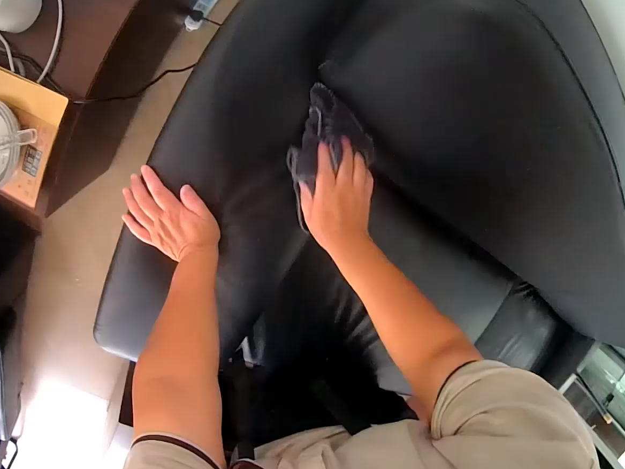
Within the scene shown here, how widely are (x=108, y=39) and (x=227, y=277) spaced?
44.6cm

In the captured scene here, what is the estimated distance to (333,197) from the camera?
42.3cm

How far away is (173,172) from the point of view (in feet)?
1.321

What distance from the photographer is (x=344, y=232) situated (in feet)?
1.401

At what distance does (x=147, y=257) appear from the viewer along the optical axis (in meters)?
0.441

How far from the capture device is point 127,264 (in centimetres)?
44.0

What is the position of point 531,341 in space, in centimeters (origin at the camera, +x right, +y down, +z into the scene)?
(95.3, 45.9, 114.2)

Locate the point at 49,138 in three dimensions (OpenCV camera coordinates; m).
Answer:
(-0.410, -0.152, 0.379)

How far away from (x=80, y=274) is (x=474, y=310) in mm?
1447

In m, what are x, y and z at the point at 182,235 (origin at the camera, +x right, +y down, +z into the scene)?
(-0.171, 0.002, 0.413)

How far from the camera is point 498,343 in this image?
42.11 inches

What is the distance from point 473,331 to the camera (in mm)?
1003

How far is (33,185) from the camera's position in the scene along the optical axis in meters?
0.397

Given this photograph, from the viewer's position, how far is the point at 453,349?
33.2 centimetres
